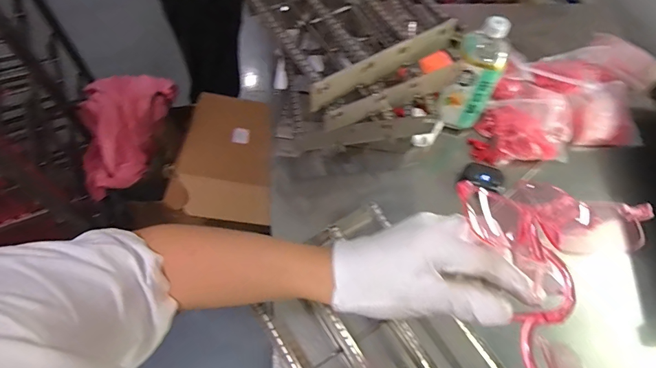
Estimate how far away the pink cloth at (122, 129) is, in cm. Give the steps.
Edges: (101, 78), (101, 199)
Actual span ≈ 27.3 cm
Span in pixels = 199 − 78 = 121 px
Focal length ≈ 400 px
Depth = focal length × actual span / span in pixels = 400 × 27.3 / 121 = 90.2 cm
